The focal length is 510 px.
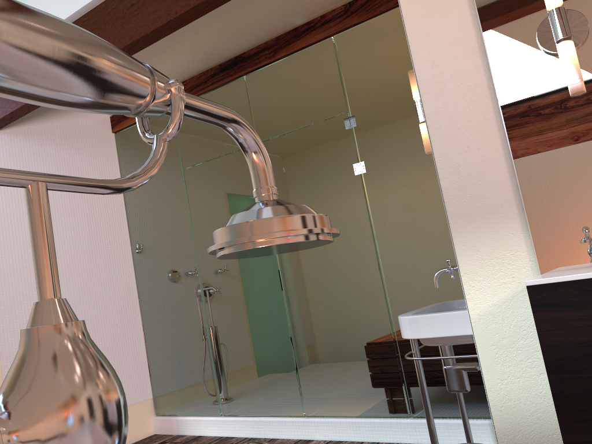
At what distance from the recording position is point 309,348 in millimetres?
3151

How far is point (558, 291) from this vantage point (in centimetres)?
113

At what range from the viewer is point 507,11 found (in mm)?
1551

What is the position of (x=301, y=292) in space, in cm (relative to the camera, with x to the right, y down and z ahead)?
(3, 31, 317)

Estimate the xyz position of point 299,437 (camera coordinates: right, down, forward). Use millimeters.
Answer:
(23, 1212, 3187)

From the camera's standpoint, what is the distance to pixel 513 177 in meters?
1.53

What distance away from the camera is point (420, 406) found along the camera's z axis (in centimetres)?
279

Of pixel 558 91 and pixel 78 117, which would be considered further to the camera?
pixel 78 117

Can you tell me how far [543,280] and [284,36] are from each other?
103 inches

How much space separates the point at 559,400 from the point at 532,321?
0.40 metres

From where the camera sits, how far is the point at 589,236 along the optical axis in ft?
4.63

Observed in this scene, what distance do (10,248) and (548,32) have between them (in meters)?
3.15

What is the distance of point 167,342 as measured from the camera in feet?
12.5

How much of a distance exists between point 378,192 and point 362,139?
0.33 metres

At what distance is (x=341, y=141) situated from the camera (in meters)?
3.03

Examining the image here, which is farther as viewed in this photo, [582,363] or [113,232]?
[113,232]

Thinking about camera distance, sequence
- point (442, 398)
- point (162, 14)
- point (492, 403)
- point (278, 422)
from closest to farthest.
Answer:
point (492, 403) < point (162, 14) < point (442, 398) < point (278, 422)

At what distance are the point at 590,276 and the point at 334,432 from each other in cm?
226

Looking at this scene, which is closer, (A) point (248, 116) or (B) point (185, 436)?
(A) point (248, 116)

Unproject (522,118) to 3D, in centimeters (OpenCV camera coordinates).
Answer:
(67, -37, 151)

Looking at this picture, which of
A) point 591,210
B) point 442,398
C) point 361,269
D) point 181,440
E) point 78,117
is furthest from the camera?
point 78,117

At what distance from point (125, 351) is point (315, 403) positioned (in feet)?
5.03

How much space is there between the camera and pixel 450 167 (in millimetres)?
1635
